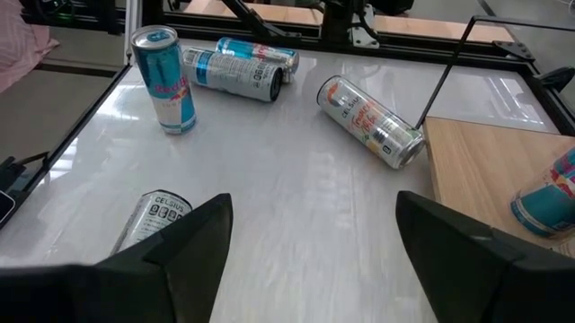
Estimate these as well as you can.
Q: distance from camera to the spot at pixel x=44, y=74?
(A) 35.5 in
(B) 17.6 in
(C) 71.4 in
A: (C)
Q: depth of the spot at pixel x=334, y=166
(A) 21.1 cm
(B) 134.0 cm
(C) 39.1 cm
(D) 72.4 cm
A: (C)
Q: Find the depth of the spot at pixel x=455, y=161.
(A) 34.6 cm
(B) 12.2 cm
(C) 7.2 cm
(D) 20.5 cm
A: (A)
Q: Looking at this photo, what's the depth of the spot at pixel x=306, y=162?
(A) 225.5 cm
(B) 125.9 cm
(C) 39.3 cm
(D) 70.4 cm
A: (C)
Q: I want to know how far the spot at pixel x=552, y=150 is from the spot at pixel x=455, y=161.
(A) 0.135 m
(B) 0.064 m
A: (A)
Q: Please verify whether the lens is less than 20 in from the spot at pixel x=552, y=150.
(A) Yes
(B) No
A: (A)
